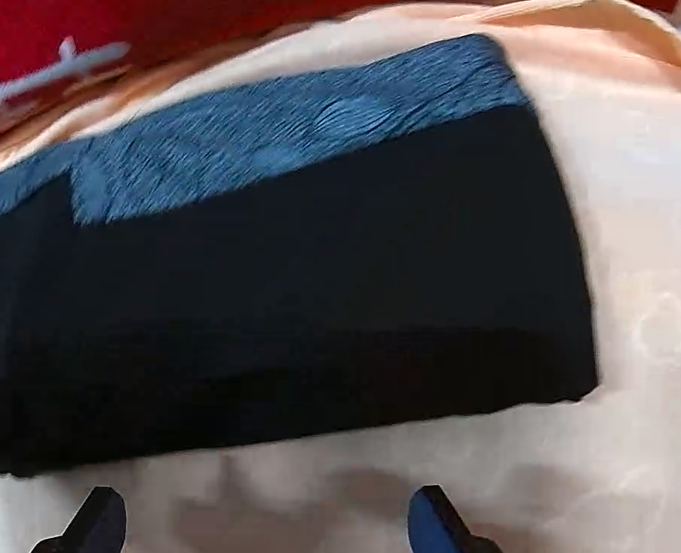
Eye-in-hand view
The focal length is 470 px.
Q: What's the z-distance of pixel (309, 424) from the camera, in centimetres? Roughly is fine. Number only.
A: 15
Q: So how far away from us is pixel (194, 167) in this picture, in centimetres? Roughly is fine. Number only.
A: 19
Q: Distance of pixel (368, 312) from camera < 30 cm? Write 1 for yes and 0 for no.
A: 1
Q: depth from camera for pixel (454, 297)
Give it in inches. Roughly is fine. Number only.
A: 6
